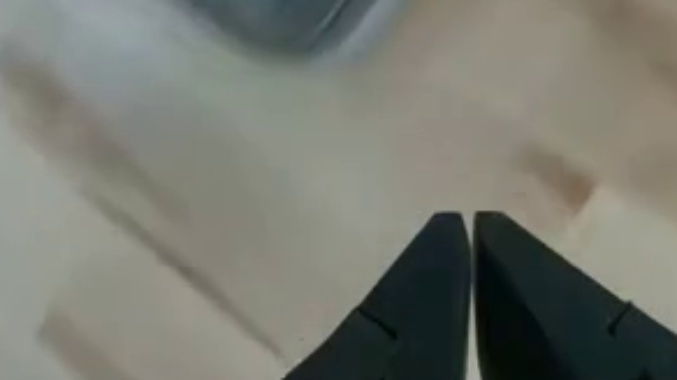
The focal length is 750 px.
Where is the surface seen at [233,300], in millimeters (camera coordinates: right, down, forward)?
(-29, 30, 218)

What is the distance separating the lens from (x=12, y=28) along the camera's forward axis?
24.5cm

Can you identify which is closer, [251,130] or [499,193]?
[499,193]

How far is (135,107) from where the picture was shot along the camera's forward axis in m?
0.229

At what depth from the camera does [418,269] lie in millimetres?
85

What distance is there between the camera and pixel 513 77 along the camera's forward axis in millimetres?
189

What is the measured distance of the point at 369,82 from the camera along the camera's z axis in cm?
20.3

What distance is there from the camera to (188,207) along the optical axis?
0.729ft

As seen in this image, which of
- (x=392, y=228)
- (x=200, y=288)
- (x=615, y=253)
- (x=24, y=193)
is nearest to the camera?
(x=615, y=253)

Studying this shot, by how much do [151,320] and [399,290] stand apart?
0.528 ft

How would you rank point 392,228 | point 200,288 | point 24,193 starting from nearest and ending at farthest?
1. point 392,228
2. point 200,288
3. point 24,193

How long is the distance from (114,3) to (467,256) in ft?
0.579

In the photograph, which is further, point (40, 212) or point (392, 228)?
point (40, 212)

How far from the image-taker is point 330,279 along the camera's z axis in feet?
0.680

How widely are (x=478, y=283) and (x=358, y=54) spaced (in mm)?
123

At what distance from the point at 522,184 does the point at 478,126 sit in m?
0.019

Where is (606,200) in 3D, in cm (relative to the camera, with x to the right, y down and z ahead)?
(6.6, 0.3, 18.1)

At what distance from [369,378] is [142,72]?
18.3 cm

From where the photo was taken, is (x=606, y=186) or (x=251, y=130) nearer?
(x=606, y=186)

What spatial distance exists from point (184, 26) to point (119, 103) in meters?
0.030

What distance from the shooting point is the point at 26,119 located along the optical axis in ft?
0.795

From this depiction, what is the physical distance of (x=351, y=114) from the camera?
205 millimetres

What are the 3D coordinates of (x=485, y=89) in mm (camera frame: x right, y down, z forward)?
(38, -26, 192)
